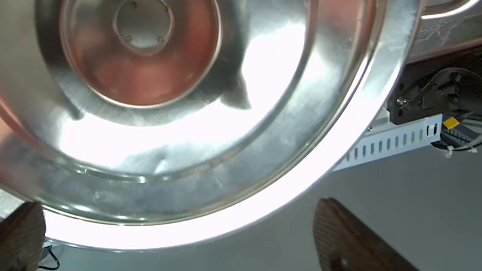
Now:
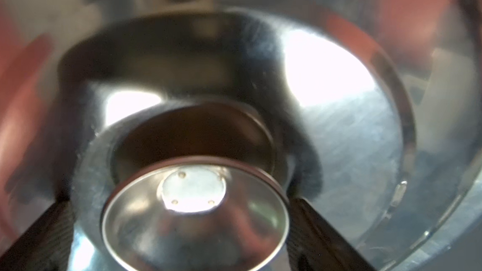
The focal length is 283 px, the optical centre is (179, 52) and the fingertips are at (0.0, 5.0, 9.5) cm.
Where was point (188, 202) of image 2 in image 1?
[141, 38]
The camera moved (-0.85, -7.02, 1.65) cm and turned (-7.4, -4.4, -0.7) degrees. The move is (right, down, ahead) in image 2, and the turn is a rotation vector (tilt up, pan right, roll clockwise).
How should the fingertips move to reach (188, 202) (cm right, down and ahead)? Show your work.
Match in image 1: (141, 38)
Lens distortion: small
Corrected for the turn = (141, 38) rotated by (7.4, 4.4, 0.7) degrees = (163, 1)
Shift in y = 1 - 202 = -201 px
Pixels from centre = 1 - 52 = -51 px
Depth = (focal length * move down - pixels from centre * move ahead) / shift = (283 * (-7.02) - (-51) * 1.65) / (-201) = (-1986.66 - (-84.15)) / (-201) = -1902.51 / (-201) = 9.5 cm
Right of the camera ≈ 0.3 cm
Down from the camera ≈ 4.7 cm
From the fingertips = (right, down, depth) - fingertips = (0.3, 4.7, 9.5) - (0.0, 5.0, 9.5) = (0.3, -0.3, 0.0) cm
Would the fingertips close on that exact spot? yes
